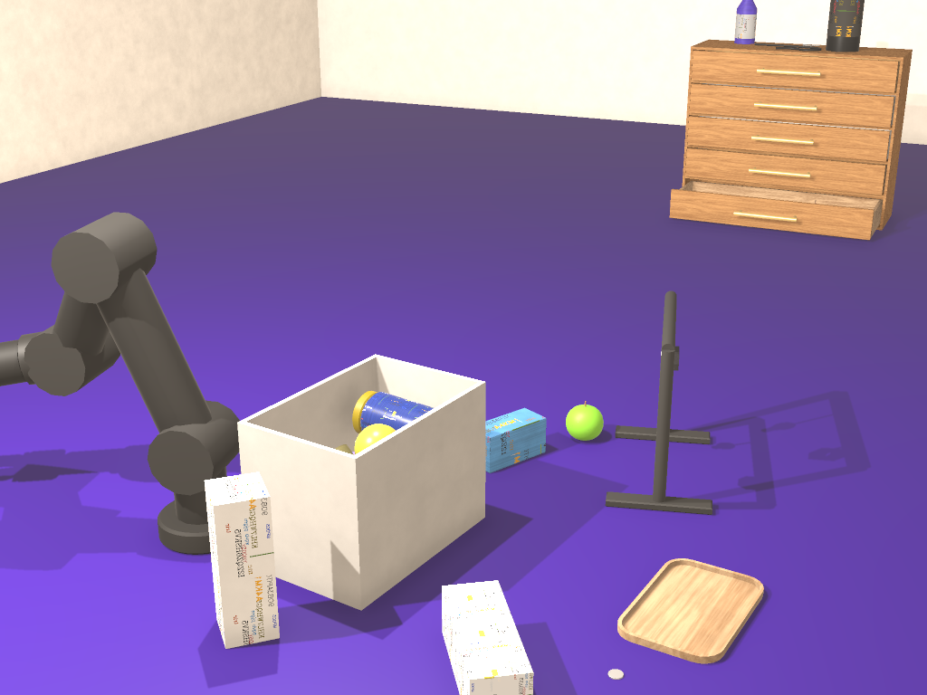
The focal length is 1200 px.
In this image, the depth of point [522, 619] is roughly 5.1 feet.
In this image, the depth of point [205, 348] is roughly 8.1 feet.
In this image, the depth of the tray @ [691, 610] is roughly 5.1 feet.
